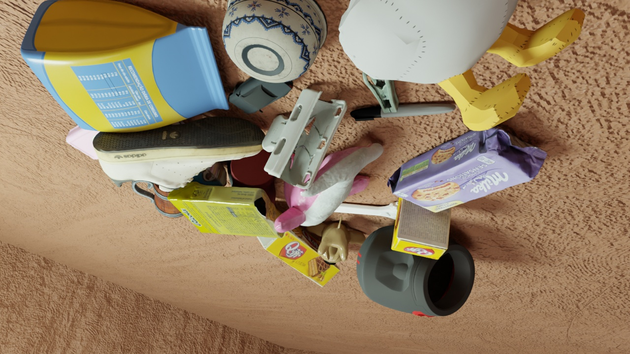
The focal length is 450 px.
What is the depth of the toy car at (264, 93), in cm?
60.5
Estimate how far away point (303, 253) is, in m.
0.98
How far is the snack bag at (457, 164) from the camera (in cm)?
63.6
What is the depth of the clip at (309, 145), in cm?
61.1
